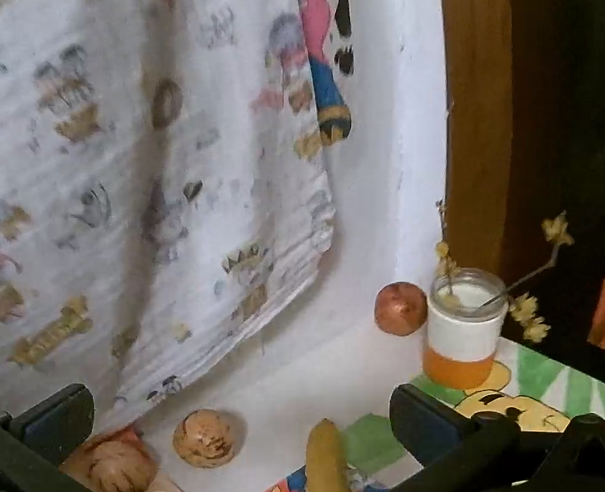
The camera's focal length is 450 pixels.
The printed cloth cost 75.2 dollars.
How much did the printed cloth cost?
75.2 dollars
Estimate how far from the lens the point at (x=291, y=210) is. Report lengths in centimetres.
41.3 centimeters
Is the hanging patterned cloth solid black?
No, it's mostly white.
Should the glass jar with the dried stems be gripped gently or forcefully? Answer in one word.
Gently
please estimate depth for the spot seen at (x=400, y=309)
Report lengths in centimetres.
52.2 centimeters
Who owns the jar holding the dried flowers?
I can't tell from the photo who owns it.
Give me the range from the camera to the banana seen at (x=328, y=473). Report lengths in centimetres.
33.5 centimeters
